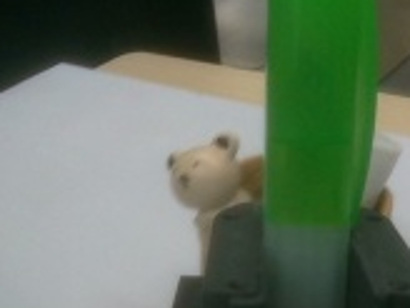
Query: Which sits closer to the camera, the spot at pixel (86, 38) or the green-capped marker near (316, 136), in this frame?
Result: the green-capped marker near (316, 136)
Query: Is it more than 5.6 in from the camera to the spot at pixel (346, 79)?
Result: no
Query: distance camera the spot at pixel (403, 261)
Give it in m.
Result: approx. 0.076 m
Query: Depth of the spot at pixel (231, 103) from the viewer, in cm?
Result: approx. 46.9 cm
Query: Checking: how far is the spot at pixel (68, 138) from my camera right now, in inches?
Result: approx. 18.1 in
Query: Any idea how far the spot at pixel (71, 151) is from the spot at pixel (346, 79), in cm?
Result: approx. 39.1 cm
